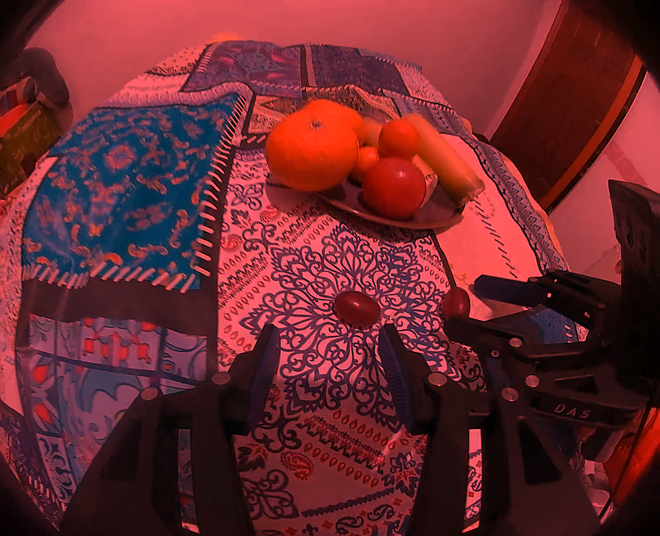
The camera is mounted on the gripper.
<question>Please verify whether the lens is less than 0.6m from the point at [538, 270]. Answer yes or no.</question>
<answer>yes</answer>
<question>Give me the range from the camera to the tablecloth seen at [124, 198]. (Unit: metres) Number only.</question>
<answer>0.148</answer>
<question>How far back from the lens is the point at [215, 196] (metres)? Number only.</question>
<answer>0.171</answer>
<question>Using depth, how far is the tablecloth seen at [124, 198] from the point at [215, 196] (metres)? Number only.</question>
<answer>0.083</answer>
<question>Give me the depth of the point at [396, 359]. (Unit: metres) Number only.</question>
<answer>0.090</answer>
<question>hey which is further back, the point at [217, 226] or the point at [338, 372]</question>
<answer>point at [217, 226]</answer>
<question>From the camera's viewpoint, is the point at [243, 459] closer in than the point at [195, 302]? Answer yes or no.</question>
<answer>yes</answer>
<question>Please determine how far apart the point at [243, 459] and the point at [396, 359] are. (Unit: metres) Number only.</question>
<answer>0.088</answer>
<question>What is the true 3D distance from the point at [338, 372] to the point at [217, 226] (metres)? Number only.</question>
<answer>0.124</answer>
